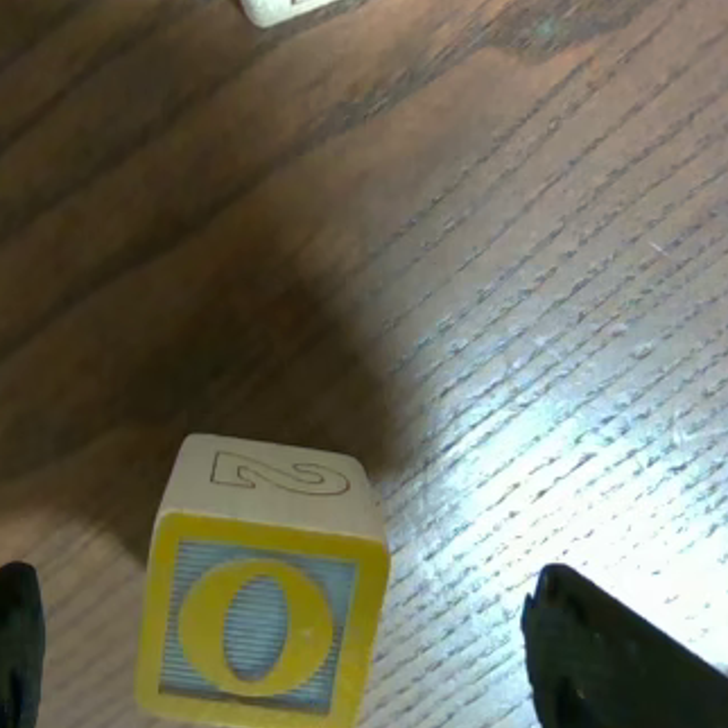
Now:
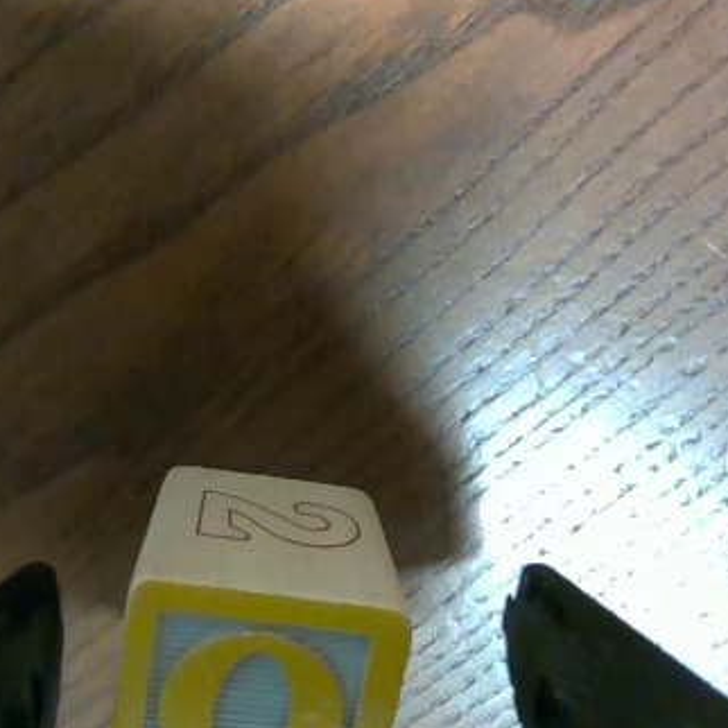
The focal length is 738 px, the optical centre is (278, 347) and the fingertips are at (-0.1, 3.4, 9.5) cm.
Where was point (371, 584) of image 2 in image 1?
[358, 522]
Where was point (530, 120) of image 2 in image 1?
[497, 137]
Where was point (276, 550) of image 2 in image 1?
[278, 495]
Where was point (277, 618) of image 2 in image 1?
[278, 545]
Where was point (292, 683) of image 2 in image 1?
[291, 604]
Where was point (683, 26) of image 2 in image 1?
[627, 58]
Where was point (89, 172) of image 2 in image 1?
[122, 179]
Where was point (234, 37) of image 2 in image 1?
[245, 67]
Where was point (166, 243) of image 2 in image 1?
[185, 240]
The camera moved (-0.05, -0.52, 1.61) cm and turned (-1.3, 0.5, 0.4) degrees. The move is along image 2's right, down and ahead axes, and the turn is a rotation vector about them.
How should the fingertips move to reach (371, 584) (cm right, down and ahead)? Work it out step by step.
Match in image 1: (358, 522)
Lens distortion: small
Without the rotation = (358, 522) rotated by (1.3, -0.5, -0.4) degrees = (352, 504)
Disparity in y = 504 − 584 = -80 px
Pixels from centre = 504 − 347 = 157 px
Depth = (focal length × move down − pixels from centre × move ahead) ÷ disparity = (738 × (-0.52) − 157 × 1.61) ÷ (-80) = (-383.76 − 252.77) ÷ (-80) = -636.53 ÷ (-80) = 8.0 cm
Right of the camera = (x − centre x) × depth ÷ focal length = (371 − 278) × 8.0 ÷ 738 = 1.0 cm
Down from the camera = (y − centre y) × depth ÷ focal length = (584 − 347) × 8.0 ÷ 738 = 2.6 cm
Offset = (right, down, depth) − fingertips = (1.0, 2.6, 8.0) − (-0.1, 3.4, 9.5) = (1.1, -0.8, -1.5) cm
Would the fingertips close on that exact spot? maybe
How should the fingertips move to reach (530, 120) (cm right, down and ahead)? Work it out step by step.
Match in image 1: (497, 137)
Lens distortion: small
Without the rotation = (497, 137) rotated by (1.3, -0.5, -0.4) degrees = (490, 118)
Disparity in x = 490 − 530 = -40 px
Pixels from centre = 490 − 278 = 212 px
Depth = (focal length × move right − pixels from centre × move ahead) ÷ disparity = (738 × (-0.05) − 212 × 1.61) ÷ (-40) = (-36.9 − 341.32) ÷ (-40) = -378.22 ÷ (-40) = 9.5 cm
Right of the camera = (x − centre x) × depth ÷ focal length = (530 − 278) × 9.5 ÷ 738 = 3.2 cm
Down from the camera = (y − centre y) × depth ÷ focal length = (120 − 347) × 9.5 ÷ 738 = -2.9 cm
Offset = (right, down, depth) − fingertips = (3.2, -2.9, 9.5) − (-0.1, 3.4, 9.5) = (3.3, -6.3, 0.0) cm
Would the fingertips close on that exact spot? no
